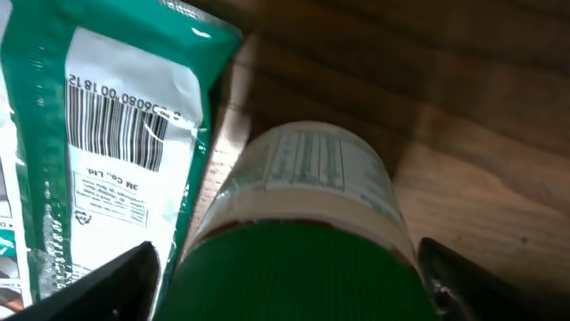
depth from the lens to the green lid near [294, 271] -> 5.6 centimeters from the camera.
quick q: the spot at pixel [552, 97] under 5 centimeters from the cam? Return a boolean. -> false
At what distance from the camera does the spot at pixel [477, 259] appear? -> Roughly 13.6 centimeters.
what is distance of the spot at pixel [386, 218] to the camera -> The camera is 7.9 centimeters from the spot at pixel [386, 218].
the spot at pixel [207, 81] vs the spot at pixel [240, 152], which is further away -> The more distant is the spot at pixel [240, 152].
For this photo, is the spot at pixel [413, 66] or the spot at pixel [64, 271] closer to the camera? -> The spot at pixel [413, 66] is closer to the camera.
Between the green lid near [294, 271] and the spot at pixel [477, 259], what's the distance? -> Approximately 12.4 centimeters.
